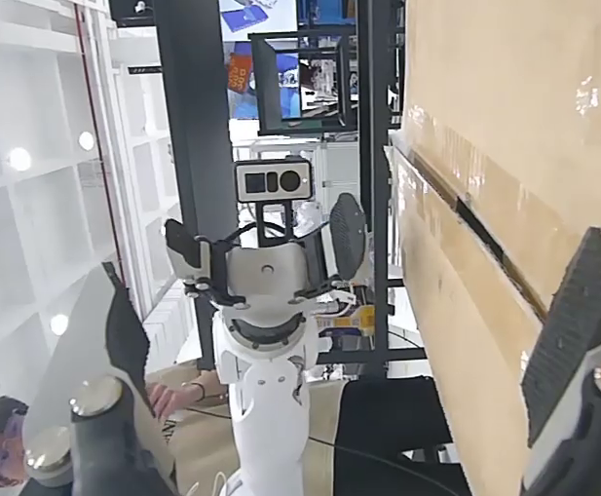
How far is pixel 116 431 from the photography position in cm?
8.0

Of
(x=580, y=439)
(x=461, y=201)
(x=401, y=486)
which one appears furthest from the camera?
(x=401, y=486)

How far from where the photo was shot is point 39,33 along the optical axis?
4483 mm

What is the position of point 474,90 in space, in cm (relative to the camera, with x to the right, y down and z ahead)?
(6.8, -6.0, 17.6)

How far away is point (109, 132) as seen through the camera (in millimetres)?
4996

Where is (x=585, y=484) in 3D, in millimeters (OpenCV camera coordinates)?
(39, 33, 61)

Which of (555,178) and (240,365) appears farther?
(240,365)

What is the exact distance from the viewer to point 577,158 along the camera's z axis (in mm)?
105

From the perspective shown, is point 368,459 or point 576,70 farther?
point 368,459

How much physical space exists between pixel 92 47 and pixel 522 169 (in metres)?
5.400

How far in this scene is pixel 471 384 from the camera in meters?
0.202

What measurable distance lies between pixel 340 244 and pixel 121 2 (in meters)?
4.381

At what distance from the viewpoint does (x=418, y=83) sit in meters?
0.272

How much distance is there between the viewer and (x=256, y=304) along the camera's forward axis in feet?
1.161

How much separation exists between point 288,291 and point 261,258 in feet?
0.100

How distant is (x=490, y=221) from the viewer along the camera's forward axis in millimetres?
169

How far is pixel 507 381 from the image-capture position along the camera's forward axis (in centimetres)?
16.1

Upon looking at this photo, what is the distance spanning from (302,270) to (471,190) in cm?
18.0

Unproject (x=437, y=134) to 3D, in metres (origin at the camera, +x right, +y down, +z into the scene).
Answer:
(0.069, -0.055, 0.233)

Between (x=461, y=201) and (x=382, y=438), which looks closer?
(x=461, y=201)

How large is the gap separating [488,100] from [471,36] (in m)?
0.032

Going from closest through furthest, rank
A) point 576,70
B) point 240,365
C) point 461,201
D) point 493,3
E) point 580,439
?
point 580,439, point 576,70, point 493,3, point 461,201, point 240,365

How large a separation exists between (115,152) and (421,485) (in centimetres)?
486.0
